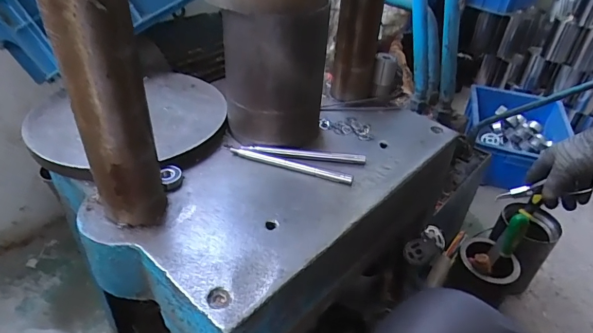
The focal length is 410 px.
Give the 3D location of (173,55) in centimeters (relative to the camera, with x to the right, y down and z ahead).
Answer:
(-24.0, -21.8, 79.8)

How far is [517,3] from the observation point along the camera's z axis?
1578 millimetres

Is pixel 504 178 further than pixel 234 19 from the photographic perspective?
Yes

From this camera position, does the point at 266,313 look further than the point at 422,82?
No

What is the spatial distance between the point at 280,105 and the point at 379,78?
0.230 m

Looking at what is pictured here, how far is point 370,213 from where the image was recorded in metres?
0.471

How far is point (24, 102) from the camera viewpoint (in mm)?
851

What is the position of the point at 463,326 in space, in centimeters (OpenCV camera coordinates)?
(13.1, 12.6, 32.1)

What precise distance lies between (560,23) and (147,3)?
1.305 m

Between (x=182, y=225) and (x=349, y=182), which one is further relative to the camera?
(x=349, y=182)

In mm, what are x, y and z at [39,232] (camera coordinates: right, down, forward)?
(-639, 165, 1014)

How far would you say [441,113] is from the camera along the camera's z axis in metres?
0.792

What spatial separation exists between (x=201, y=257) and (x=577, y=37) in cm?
143.4

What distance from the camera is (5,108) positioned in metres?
0.841

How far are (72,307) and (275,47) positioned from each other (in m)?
0.723

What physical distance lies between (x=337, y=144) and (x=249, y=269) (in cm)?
23.5

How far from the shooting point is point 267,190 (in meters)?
0.494

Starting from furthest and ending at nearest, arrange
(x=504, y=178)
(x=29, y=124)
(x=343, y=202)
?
(x=504, y=178), (x=29, y=124), (x=343, y=202)

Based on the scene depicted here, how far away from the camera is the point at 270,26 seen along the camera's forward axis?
0.447m

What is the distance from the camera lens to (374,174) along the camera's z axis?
529 millimetres

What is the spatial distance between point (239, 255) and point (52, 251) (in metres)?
0.755

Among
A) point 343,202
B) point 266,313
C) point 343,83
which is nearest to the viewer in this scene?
point 266,313

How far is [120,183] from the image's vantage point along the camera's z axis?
39.6 cm
